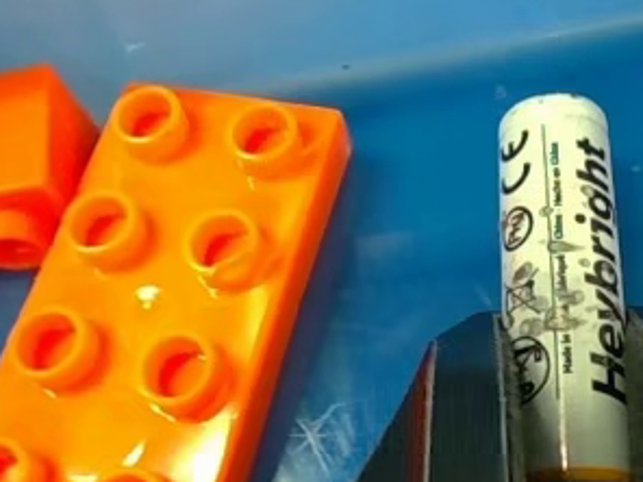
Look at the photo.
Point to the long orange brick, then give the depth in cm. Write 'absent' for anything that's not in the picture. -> 144,333, 10.1 centimeters
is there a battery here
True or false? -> true
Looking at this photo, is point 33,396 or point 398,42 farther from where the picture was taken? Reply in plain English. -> point 398,42
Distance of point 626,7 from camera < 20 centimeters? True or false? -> true
